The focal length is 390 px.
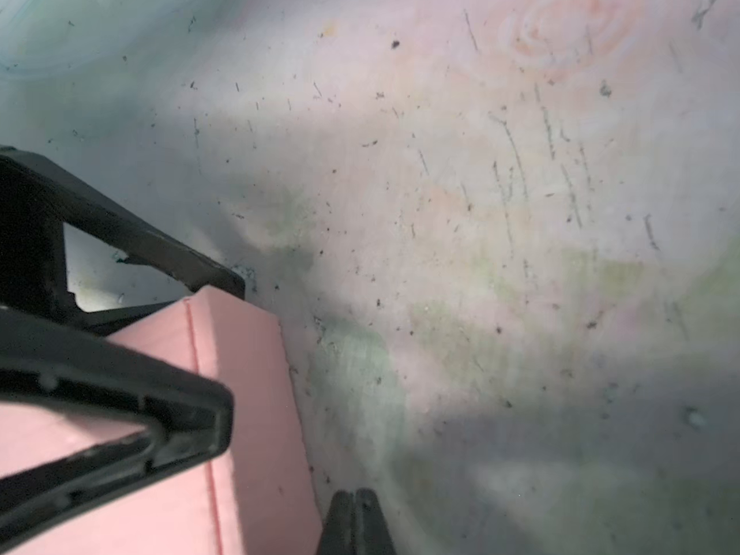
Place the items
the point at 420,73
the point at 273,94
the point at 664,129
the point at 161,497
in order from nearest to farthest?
the point at 161,497 → the point at 664,129 → the point at 420,73 → the point at 273,94

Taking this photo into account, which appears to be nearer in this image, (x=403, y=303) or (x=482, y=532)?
(x=482, y=532)

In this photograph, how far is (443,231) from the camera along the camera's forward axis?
0.422ft

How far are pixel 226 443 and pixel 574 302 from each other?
0.10 metres

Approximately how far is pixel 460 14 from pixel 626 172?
8.0cm

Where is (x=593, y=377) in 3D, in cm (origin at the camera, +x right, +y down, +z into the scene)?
(5.9, 2.5, 10.6)

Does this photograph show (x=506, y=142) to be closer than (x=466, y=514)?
No

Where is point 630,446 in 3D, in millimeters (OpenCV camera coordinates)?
(64, 39, 100)

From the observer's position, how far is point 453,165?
5.24 inches

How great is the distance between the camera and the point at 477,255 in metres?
0.12

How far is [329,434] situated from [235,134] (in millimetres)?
125

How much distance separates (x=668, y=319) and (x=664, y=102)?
5.9 cm

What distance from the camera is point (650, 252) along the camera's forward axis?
10.9 centimetres

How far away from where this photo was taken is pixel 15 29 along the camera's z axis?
26.9 centimetres

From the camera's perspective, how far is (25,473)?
6.9cm

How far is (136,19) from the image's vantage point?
0.719 feet

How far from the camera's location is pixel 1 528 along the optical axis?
6.5cm

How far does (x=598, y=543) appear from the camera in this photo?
9.7cm

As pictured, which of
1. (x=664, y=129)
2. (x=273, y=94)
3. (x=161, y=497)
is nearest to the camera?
(x=161, y=497)

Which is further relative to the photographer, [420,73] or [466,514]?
[420,73]

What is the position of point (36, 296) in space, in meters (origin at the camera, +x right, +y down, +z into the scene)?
(-0.105, 0.006, 0.118)
